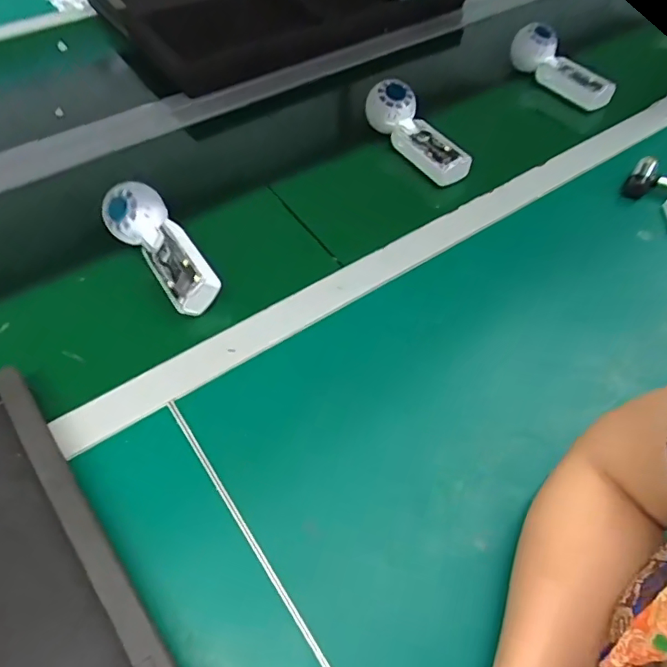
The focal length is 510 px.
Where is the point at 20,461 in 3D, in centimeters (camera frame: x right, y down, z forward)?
(-23.9, 9.8, 38.6)

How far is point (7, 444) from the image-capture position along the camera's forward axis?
0.40m

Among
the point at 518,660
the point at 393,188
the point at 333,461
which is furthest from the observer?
the point at 393,188

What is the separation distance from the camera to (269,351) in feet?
1.56

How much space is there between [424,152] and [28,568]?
57.5 centimetres

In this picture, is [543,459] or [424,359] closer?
[543,459]

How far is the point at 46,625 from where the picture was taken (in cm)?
32.2

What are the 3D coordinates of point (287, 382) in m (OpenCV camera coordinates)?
(-0.042, 0.045, 0.461)

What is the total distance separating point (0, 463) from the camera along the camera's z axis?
390 mm

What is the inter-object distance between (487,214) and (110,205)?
41.7 centimetres

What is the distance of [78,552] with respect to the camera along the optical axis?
0.34 metres

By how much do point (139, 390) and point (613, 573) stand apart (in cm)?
37.6

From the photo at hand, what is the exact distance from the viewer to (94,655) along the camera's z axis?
0.31m

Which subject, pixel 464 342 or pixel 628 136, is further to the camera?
pixel 628 136

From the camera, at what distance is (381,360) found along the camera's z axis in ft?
1.58

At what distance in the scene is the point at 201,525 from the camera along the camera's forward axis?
37.8 cm

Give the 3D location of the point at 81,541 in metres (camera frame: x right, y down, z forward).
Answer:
(-0.174, 0.144, 0.350)

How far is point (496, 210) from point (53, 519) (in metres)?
0.54

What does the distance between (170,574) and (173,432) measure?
111 mm

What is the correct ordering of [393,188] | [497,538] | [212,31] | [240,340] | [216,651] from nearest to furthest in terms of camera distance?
[216,651], [497,538], [240,340], [393,188], [212,31]

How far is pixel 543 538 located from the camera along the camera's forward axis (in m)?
0.32

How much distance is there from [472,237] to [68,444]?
442 millimetres

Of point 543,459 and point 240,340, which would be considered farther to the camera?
point 240,340
